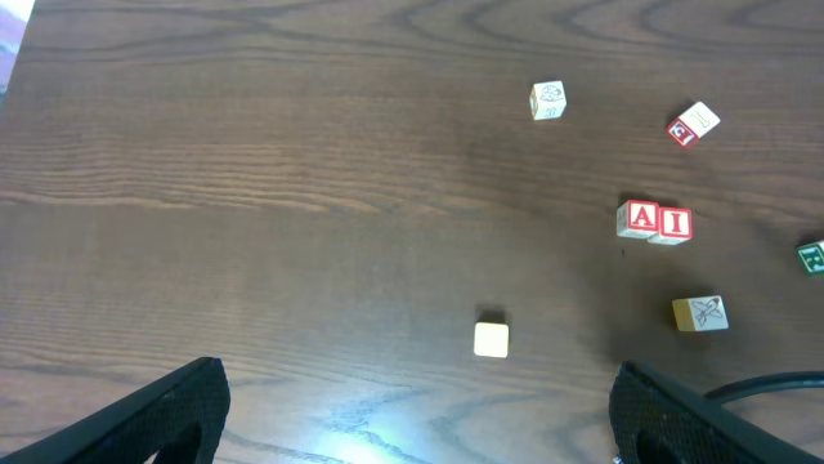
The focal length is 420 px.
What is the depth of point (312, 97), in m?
0.506
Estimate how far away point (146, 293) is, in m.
0.466
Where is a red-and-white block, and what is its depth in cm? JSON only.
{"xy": [690, 126], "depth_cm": 42.5}
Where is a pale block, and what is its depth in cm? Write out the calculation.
Position in the image: (491, 333)
Edges: (474, 340), (507, 340)
Size in the image = 507 - 474 = 33 px
Physical size: about 3.1 cm
Distance = focal length * physical size / size in the image = 420 * 3.1 / 33 = 39.5 cm
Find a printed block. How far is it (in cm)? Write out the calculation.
Position in the image: (674, 233)
Edges: (670, 208), (670, 244)
Size in the image = 244 - 208 = 36 px
Physical size: about 3.5 cm
Distance = focal length * physical size / size in the image = 420 * 3.5 / 36 = 40.8 cm
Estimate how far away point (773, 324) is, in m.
0.401
